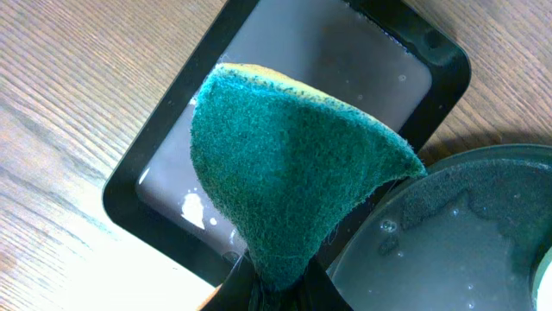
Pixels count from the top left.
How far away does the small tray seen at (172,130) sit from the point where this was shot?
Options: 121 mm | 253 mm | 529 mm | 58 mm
253 mm

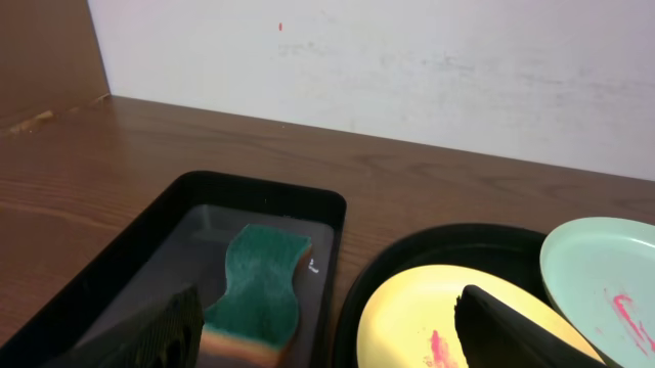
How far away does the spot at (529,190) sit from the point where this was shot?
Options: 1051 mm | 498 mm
498 mm

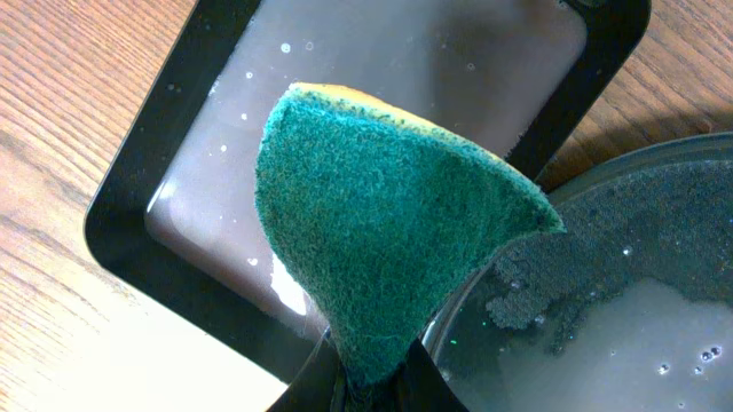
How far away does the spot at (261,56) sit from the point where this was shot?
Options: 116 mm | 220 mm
220 mm

